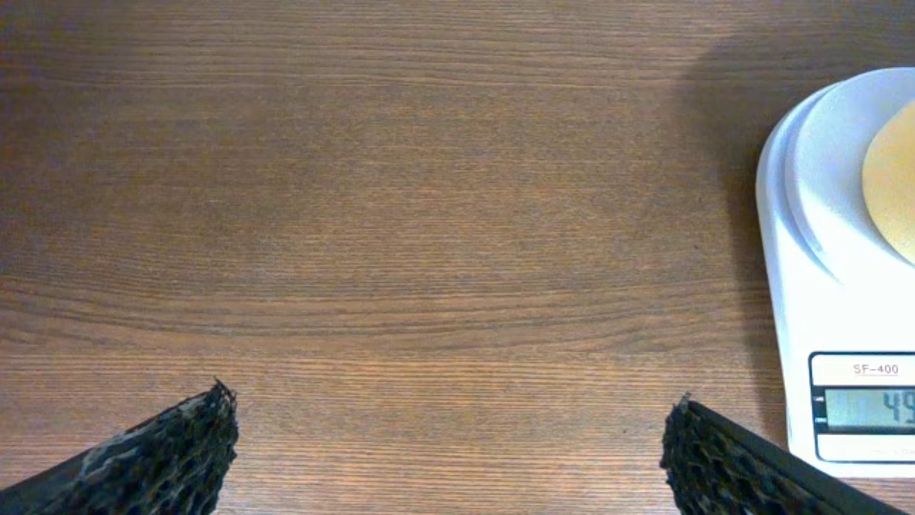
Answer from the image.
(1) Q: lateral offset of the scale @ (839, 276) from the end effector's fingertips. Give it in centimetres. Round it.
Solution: 20 centimetres right to line up with the scale @ (839, 276).
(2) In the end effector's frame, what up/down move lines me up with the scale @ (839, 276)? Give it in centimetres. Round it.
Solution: The TCP, moving up or down in the gripper frame to center on the scale @ (839, 276), needs to go 4 centimetres down.
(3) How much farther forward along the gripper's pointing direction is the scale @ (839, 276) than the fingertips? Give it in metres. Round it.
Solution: The scale @ (839, 276): 0.14 metres.
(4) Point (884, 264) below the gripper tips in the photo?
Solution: No.
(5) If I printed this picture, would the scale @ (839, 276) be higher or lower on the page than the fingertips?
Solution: In the picture, the scale @ (839, 276) appears higher than the fingertips.
